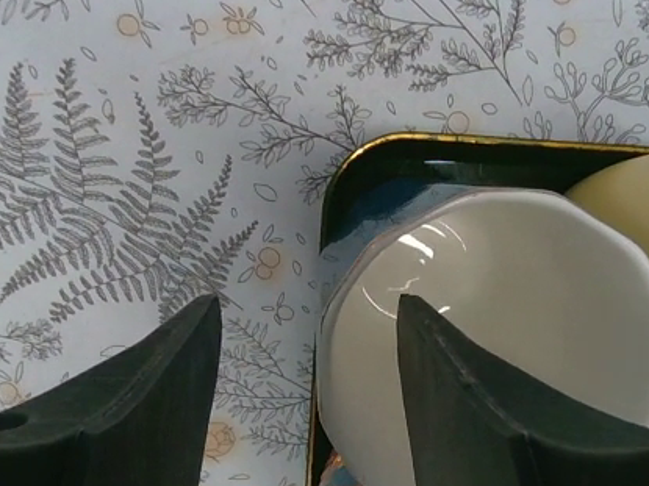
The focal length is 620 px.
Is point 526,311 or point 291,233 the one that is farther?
point 291,233

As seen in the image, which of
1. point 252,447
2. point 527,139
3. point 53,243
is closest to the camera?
point 527,139

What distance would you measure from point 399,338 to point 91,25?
17.5cm

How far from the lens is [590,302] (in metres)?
0.141

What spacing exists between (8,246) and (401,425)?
0.594ft

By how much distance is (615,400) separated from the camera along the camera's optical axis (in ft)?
0.483

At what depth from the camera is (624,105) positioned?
249 millimetres

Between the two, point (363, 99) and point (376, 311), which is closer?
point (376, 311)

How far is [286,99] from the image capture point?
0.789ft

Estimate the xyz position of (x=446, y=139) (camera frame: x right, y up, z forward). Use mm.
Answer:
(44, 37, 223)

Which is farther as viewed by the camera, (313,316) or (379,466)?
(313,316)

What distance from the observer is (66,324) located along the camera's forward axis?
0.252 meters

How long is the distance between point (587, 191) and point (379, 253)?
0.126m

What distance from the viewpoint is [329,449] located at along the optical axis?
9.66 inches

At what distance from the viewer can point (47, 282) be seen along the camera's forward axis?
24.8 centimetres

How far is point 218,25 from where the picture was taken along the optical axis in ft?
0.768

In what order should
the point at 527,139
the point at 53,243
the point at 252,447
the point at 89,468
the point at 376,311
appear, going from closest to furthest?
the point at 89,468
the point at 376,311
the point at 527,139
the point at 53,243
the point at 252,447

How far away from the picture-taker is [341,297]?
0.446 ft

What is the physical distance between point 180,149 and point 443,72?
10.8 centimetres

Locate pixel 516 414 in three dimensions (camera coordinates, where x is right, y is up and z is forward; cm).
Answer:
(2.4, -2.1, 7.7)

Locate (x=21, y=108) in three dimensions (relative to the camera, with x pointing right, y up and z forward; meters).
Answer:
(-0.118, 0.053, 0.235)

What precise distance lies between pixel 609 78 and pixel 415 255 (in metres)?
0.162

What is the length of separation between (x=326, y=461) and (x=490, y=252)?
0.140 metres
